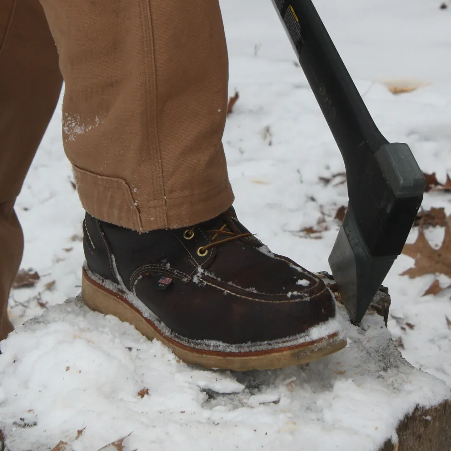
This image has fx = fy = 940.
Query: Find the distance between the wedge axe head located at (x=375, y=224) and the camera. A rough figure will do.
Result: I'd say 96 centimetres.
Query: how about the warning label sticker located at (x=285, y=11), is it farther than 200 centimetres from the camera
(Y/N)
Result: N
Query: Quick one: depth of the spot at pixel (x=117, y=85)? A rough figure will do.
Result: Around 97 centimetres.
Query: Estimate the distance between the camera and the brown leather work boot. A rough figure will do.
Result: About 102 centimetres.
